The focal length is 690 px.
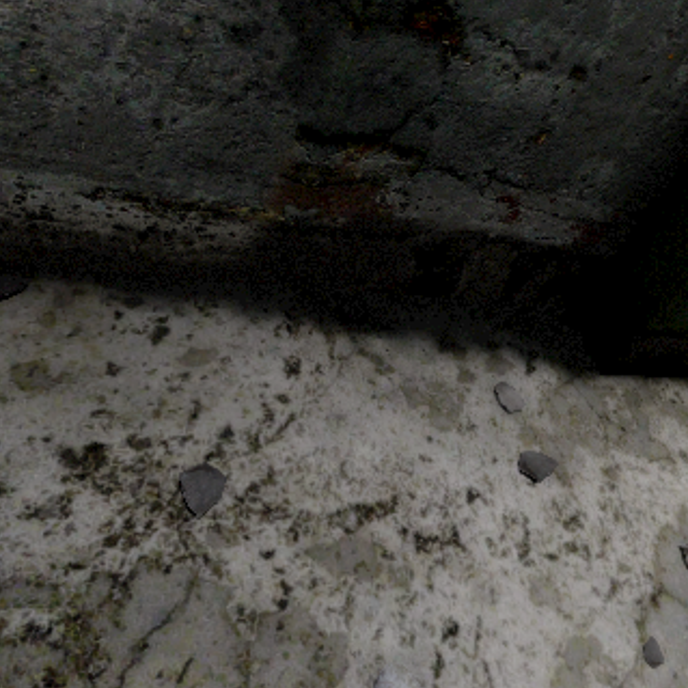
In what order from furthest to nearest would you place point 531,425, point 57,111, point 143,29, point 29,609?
point 531,425, point 57,111, point 143,29, point 29,609

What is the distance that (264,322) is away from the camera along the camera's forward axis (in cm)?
306

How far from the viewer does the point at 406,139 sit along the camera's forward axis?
2.73m

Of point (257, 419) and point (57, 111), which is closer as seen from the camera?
point (57, 111)

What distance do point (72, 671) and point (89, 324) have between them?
4.16 ft

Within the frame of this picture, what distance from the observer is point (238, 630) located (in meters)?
2.18

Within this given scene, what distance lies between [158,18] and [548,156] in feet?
5.22

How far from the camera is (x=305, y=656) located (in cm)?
217

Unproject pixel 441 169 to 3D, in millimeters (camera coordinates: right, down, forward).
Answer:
(427, -723, 2875)

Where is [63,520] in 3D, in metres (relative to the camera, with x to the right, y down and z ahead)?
(-0.83, 0.55, 2.28)

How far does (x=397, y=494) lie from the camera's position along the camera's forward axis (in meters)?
2.65

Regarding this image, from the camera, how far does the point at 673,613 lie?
262 cm

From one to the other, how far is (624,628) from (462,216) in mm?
1870

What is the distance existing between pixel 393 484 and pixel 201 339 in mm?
963

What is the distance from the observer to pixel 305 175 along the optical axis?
2791mm

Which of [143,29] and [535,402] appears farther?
[535,402]

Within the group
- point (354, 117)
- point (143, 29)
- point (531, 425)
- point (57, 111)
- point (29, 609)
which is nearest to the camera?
point (29, 609)

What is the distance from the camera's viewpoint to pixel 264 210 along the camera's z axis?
9.48 ft

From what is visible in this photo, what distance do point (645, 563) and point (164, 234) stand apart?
2405mm

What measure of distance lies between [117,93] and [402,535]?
179 cm

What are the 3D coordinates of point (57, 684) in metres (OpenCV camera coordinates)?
(-0.75, 0.92, 1.98)

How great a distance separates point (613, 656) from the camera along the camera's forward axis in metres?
2.42

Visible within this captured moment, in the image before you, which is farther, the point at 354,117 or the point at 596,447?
the point at 596,447
